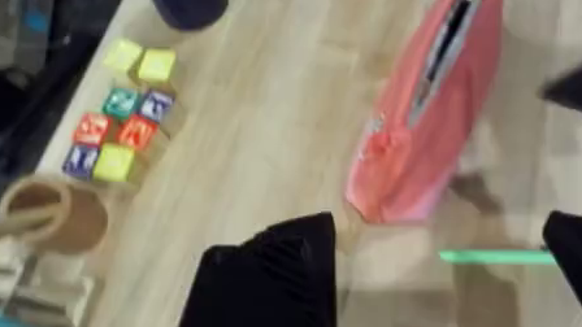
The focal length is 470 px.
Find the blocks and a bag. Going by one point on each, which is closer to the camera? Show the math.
Blocks: pixel (135, 133), depth ≈ 42.2 cm
Bag: pixel (426, 108), depth ≈ 33.6 cm
Comparison: 33.6 < 42.2
Closer: bag
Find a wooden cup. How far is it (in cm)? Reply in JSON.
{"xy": [83, 221], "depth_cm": 39.2}
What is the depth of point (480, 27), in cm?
37.0
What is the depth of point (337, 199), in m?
0.42
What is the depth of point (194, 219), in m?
0.42
